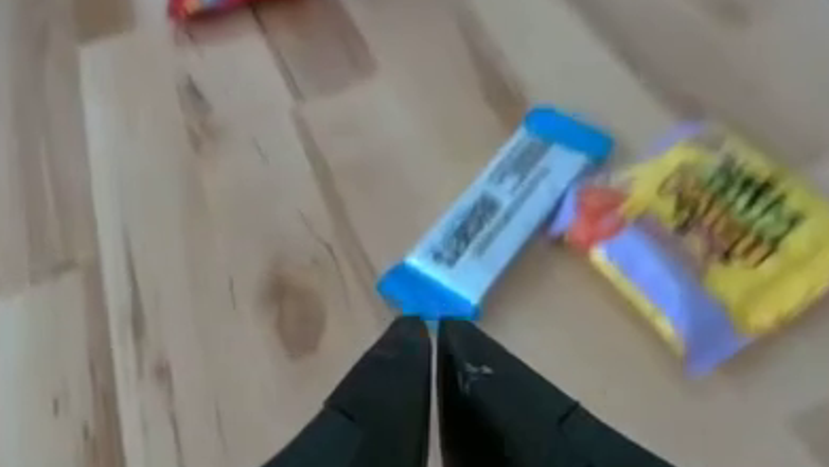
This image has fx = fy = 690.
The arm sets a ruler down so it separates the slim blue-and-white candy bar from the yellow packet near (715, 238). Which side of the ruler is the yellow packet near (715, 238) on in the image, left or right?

Right

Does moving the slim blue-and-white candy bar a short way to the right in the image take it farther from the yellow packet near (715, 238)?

No

